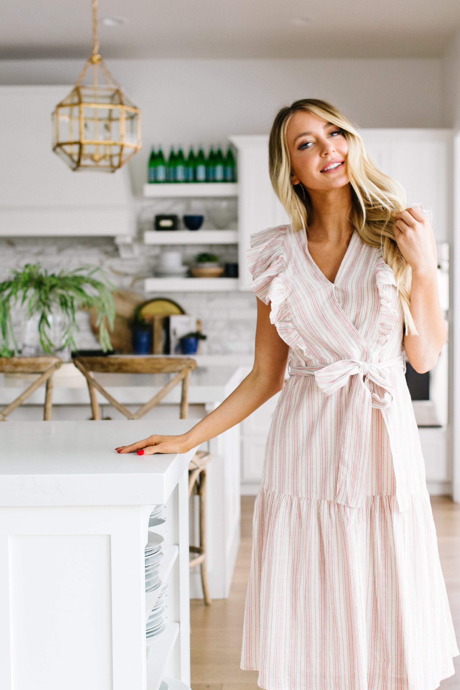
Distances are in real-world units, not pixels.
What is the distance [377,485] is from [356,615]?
24 cm

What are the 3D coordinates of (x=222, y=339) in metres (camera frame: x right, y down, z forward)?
(-0.05, -0.04, 5.94)

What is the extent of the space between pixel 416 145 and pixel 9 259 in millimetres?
2780

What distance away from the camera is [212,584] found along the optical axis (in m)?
3.58

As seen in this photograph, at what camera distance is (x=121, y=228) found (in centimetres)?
562

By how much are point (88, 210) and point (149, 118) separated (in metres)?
0.83

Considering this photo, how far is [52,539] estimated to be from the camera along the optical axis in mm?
1530

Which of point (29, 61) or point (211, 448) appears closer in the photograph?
point (211, 448)

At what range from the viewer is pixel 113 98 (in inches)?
152

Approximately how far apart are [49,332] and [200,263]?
1069mm

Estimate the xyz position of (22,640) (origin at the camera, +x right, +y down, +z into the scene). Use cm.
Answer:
(-36, 51, 154)

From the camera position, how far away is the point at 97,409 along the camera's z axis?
3.19 m

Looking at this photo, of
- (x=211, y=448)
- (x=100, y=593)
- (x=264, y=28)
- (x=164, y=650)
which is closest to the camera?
(x=100, y=593)

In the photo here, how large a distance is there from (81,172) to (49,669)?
3.96 metres

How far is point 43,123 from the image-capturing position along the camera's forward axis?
18.3 feet

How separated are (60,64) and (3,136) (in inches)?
28.0

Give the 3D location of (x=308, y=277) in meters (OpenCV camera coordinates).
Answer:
(0.15, -0.13, 1.66)

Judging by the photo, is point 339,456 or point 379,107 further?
point 379,107

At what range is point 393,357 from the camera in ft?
5.46

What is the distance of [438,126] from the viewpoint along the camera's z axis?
5867mm

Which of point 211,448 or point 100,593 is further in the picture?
point 211,448

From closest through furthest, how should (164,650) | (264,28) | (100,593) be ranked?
(100,593)
(164,650)
(264,28)

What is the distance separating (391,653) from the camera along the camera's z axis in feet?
5.23
